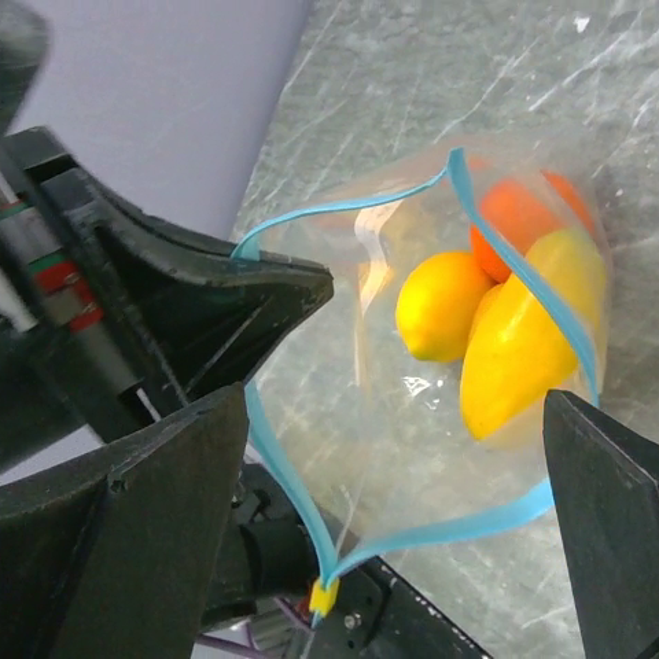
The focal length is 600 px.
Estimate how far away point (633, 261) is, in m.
0.384
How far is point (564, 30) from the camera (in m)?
0.438
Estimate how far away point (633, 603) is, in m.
0.087
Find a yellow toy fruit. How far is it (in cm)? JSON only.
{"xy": [445, 284], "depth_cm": 38.5}
